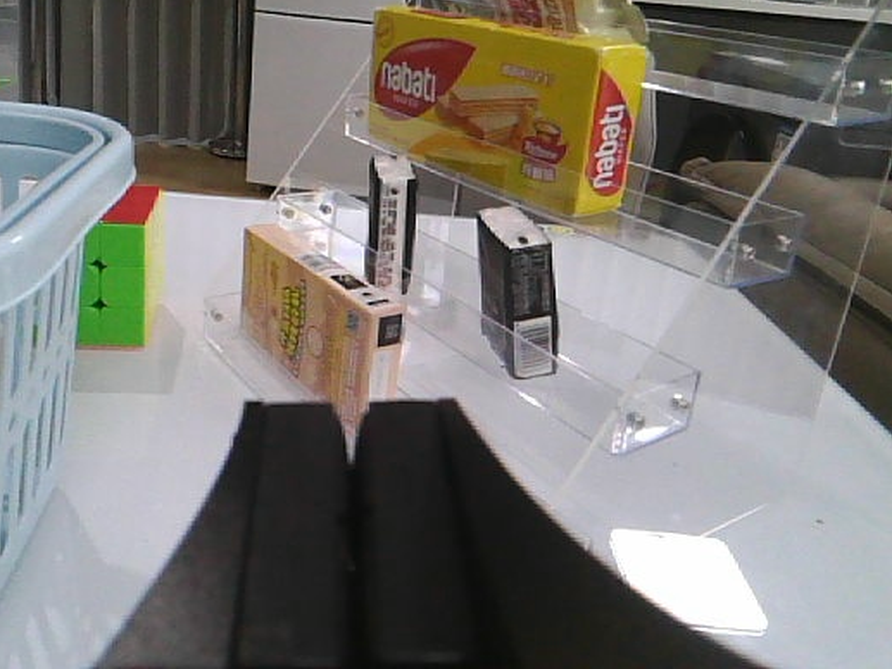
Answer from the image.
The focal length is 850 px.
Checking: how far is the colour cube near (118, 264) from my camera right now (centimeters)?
55.4
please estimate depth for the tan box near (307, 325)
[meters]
0.513
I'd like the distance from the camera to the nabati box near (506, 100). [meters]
0.478
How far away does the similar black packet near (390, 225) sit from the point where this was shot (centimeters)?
49.8
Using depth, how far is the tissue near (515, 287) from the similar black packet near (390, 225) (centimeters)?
11.3
